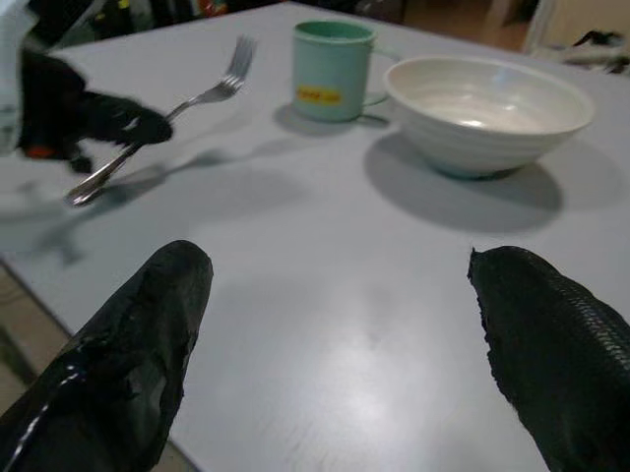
Compare the depth of the spot at column 40, row 156 and the spot at column 488, row 299. Which is farther?
Answer: the spot at column 40, row 156
Compare the depth of the spot at column 501, row 333 and the spot at column 239, row 354. Which is farther?
Answer: the spot at column 239, row 354
Compare the depth of the spot at column 526, row 89 and the spot at column 567, row 292. Which is farther?
Answer: the spot at column 526, row 89
I'd like the distance from the camera to the spot at column 307, row 320. (Unit: m)
Answer: 0.230 m
